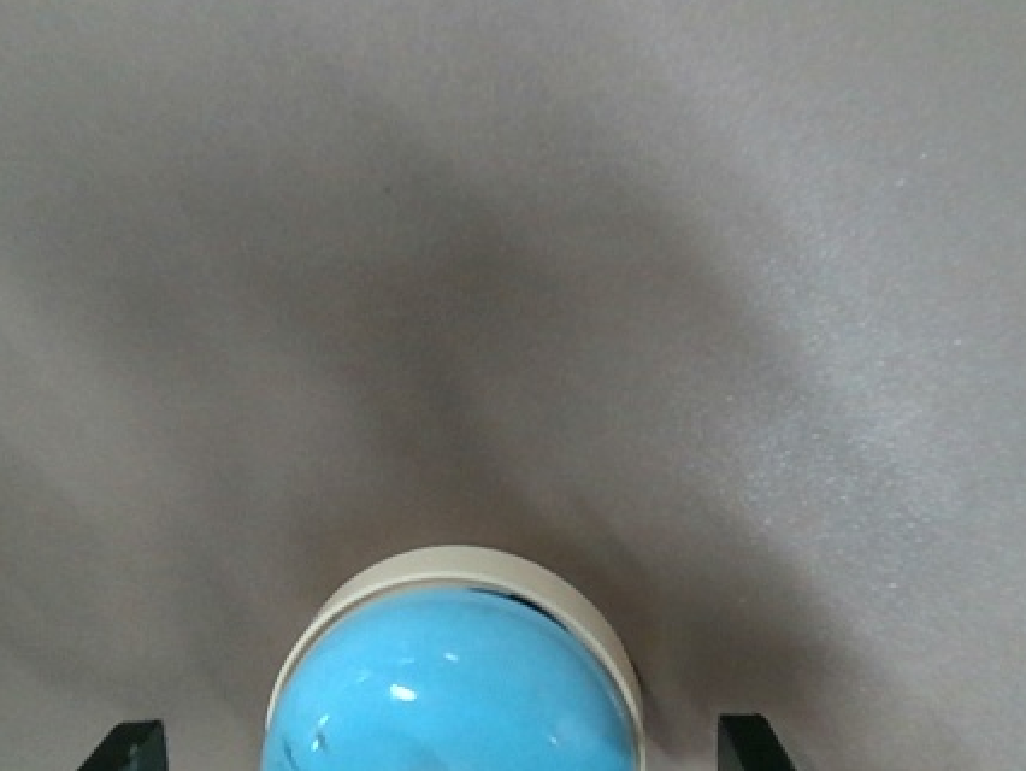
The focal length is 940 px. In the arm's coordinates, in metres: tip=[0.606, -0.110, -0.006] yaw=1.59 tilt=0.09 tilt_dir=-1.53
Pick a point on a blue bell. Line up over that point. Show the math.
Blue bell: at (453, 764)
Going straight down, the gripper lands at: (442, 733)
Gap right in the image ≈ 0.008 m
Gap up in the image ≈ 0.016 m, ignoring height (the point only appears below the landing spot because of the viewpoint)
Image right, in the arm's axes = (cos(yaw), sin(yaw)) = (cos(1.59), sin(1.59)) = (-0.019, 1.000)
Image up, in the arm's axes = (-sin(yaw), cos(yaw)) = (-1.000, -0.019)
Move = gap right × image right + gap up × image up = 0.008 × (-0.019, 1.000) + 0.016 × (-1.000, -0.019) = (-0.016, 0.008) m
New position = tip + move = (0.606, -0.110) + (-0.016, 0.008) = (0.590, -0.102) m
Length of the move = √((-0.016)² + 0.008²) = 0.018 m
Lined up before moving (within 0.02 m)? 0.018 < 0.02, so yes
